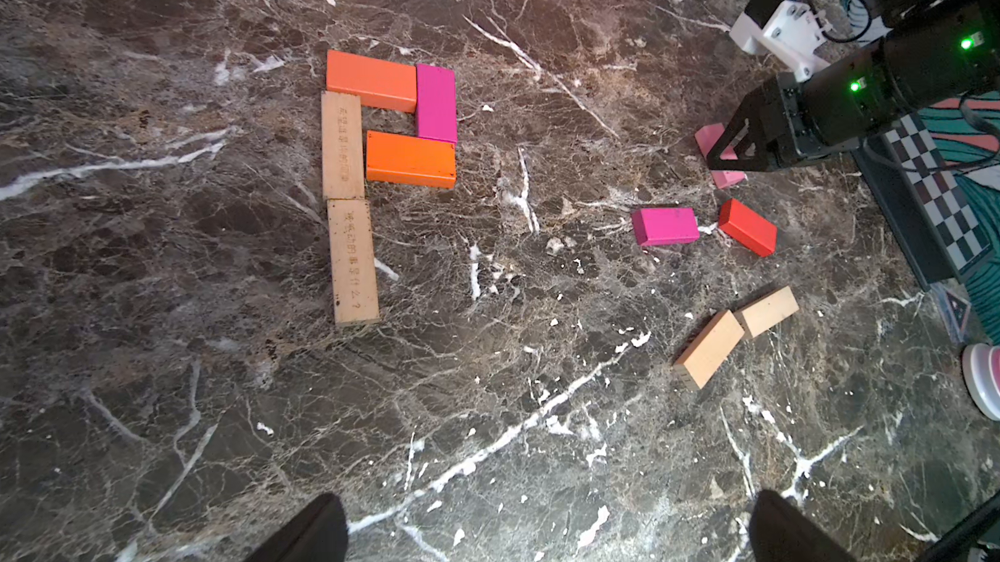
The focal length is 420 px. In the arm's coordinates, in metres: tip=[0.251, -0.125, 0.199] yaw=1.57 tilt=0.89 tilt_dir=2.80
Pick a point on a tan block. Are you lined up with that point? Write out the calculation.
Tan block: pixel (716, 339)
Where the gripper would land if lowered vertically: (426, 469)
Error right in the image ≈ 0.232 m
Error up in the image ≈ 0.093 m
Image right, in the arm's axes = (cos(yaw), sin(yaw)) = (cos(1.57), sin(1.57)) = (0.001, 1.000)
Image up, in the arm's axes = (-sin(yaw), cos(yaw)) = (-1.000, 0.001)
Move = error right × image right + error up × image up = 0.232 × (0.001, 1.000) + 0.093 × (-1.000, 0.001) = (-0.093, 0.232) m
Target = tip + move = (0.251, -0.125) + (-0.093, 0.232) = (0.158, 0.107) m
Distance to move = √((-0.093)² + 0.232²) = 0.250 m
Lined up (within 0.02 m)? 0.250 ≥ 0.02, so no
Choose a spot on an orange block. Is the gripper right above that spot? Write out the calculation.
Orange block: pixel (383, 82)
Where the gripper would land if lowered vertically: (426, 469)
Error right in the image ≈ -0.057 m
Error up in the image ≈ 0.243 m
Image right, in the arm's axes = (cos(yaw), sin(yaw)) = (cos(1.57), sin(1.57)) = (0.001, 1.000)
Image up, in the arm's axes = (-sin(yaw), cos(yaw)) = (-1.000, 0.001)
Move = error right × image right + error up × image up = -0.057 × (0.001, 1.000) + 0.243 × (-1.000, 0.001) = (-0.243, -0.057) m
Target = tip + move = (0.251, -0.125) + (-0.243, -0.057) = (0.008, -0.182) m
Distance to move = √((-0.243)² + (-0.057)²) = 0.250 m
Lined up (within 0.02 m)? 0.250 ≥ 0.02, so no
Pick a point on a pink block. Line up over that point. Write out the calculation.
Pink block: pixel (663, 226)
Where the gripper would land if lowered vertically: (426, 469)
Error right in the image ≈ 0.184 m
Error up in the image ≈ 0.184 m
Image right, in the arm's axes = (cos(yaw), sin(yaw)) = (cos(1.57), sin(1.57)) = (0.001, 1.000)
Image up, in the arm's axes = (-sin(yaw), cos(yaw)) = (-1.000, 0.001)
Move = error right × image right + error up × image up = 0.184 × (0.001, 1.000) + 0.184 × (-1.000, 0.001) = (-0.184, 0.184) m
Target = tip + move = (0.251, -0.125) + (-0.184, 0.184) = (0.067, 0.059) m
Distance to move = √((-0.184)² + 0.184²) = 0.260 m
Lined up already (within 0.02 m)? 0.260 ≥ 0.02, so no
